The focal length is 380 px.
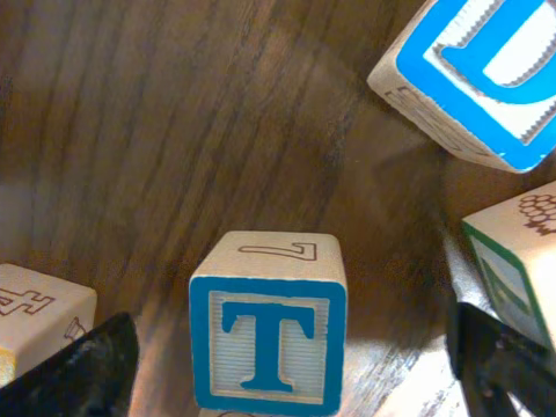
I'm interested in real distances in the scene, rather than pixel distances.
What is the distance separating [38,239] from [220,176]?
0.183 feet

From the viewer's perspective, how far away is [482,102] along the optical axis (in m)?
0.06

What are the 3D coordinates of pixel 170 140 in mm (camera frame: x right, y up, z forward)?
(-27, 17, 97)

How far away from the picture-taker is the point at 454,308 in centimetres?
9.7

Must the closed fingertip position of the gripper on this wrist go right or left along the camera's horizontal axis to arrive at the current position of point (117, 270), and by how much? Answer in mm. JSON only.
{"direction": "left", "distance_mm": 47}

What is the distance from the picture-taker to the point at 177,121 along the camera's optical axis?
9.6cm

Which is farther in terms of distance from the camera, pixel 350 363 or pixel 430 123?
pixel 350 363

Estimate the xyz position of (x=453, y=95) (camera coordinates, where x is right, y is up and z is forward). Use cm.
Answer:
(2.9, 1.8, 6.0)

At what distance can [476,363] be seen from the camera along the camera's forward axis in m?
0.09

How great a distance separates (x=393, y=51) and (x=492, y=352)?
0.213 ft

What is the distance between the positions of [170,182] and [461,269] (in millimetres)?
79

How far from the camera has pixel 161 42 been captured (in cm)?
9.2

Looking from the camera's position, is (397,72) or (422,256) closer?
(397,72)

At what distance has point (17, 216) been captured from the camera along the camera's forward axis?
10.6 cm

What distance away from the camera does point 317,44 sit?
8.9cm

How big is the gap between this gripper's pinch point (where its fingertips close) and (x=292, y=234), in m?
0.03

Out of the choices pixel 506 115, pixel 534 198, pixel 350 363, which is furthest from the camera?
pixel 350 363

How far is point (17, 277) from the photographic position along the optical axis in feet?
0.34

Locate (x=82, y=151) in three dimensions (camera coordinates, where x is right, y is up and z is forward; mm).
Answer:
(-52, 15, 100)

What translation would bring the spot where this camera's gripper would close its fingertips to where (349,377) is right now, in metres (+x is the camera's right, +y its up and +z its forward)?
(0.018, -0.014, 0.012)

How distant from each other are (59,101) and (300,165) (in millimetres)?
65

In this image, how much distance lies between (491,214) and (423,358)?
45 mm

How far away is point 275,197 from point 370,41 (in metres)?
0.04

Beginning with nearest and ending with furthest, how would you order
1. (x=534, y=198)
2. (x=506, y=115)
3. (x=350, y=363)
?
1. (x=506, y=115)
2. (x=534, y=198)
3. (x=350, y=363)

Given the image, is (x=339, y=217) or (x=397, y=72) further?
(x=339, y=217)

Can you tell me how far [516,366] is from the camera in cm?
7.1
